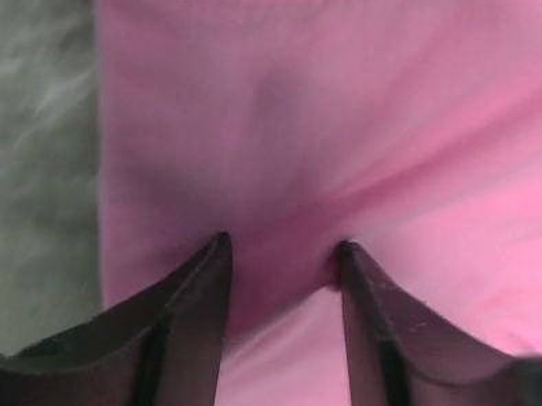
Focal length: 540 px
Does the direction the gripper faces take it within 40 mm of the pink t-shirt at pixel [465, 65]?
A) No B) Yes
Answer: A) No
After a 82 mm push forward along its pointing axis, is the end effector still shy of the pink t-shirt at pixel [465, 65]?
A) No B) Yes
Answer: A) No
